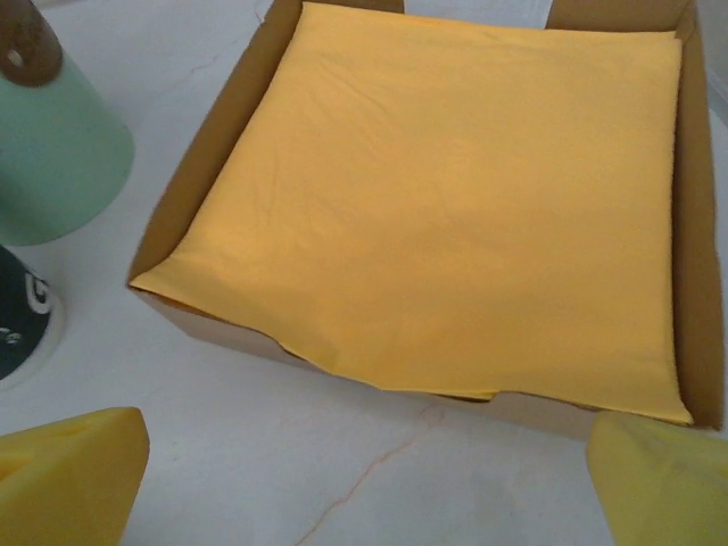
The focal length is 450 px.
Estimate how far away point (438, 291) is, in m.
0.17
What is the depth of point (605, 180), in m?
0.19
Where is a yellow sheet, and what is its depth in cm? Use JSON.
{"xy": [455, 193], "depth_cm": 19.4}
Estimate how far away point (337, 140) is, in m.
0.21
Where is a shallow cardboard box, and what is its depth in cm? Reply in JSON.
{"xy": [195, 193], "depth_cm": 20.0}
